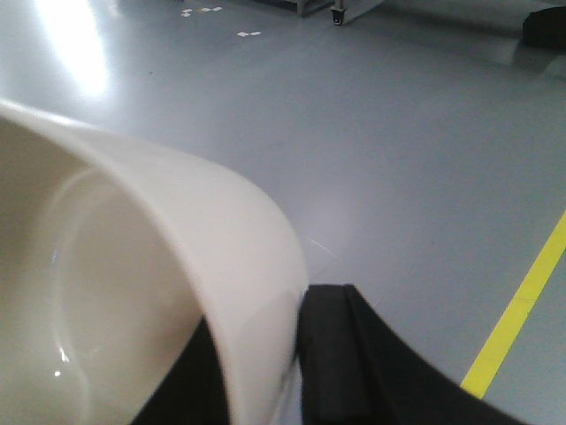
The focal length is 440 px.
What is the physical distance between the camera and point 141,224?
0.16 m

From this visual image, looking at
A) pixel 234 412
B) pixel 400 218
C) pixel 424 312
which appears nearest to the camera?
pixel 234 412

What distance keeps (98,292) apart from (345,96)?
2024mm

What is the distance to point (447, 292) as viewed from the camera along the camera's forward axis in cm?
126.7

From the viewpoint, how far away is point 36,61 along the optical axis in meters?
2.60

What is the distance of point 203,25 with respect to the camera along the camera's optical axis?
2847mm

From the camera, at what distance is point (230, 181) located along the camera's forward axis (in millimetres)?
141

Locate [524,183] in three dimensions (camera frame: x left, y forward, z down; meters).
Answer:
(-0.857, 1.583, -0.048)

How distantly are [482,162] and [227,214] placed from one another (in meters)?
1.75

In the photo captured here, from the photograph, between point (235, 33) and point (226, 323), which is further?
point (235, 33)

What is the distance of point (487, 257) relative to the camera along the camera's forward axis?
135.1cm

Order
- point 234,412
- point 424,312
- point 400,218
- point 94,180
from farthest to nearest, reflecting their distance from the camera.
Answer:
point 400,218, point 424,312, point 94,180, point 234,412

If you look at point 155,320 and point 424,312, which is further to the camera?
point 424,312

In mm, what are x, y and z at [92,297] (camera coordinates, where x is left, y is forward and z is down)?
(74, 170, 39)

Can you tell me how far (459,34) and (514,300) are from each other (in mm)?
1806

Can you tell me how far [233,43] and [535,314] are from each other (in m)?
2.12

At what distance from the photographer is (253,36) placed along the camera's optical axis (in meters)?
2.67

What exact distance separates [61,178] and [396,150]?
1703mm

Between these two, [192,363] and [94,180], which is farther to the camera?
[94,180]

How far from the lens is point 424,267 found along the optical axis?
1334 millimetres

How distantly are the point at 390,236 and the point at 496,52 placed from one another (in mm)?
1471

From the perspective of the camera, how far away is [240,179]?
5.98 inches

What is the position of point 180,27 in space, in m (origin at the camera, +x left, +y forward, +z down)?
(0.675, 2.846, -1.101)
